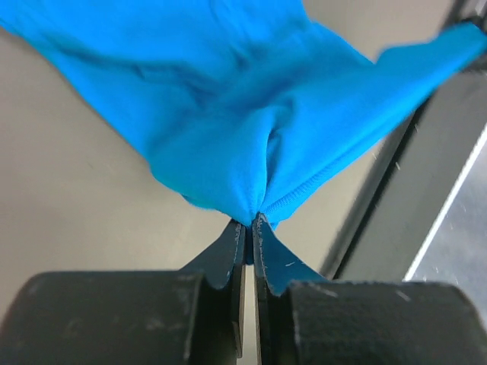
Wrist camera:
how far forward must the claw go to be level with the blue cloth at pixel (x=246, y=104)
Report lengths in millimeters. approx. 127mm
Where does the blue cloth at pixel (x=246, y=104) sit laterally compared with the fingertips (millimeters)? left 3mm
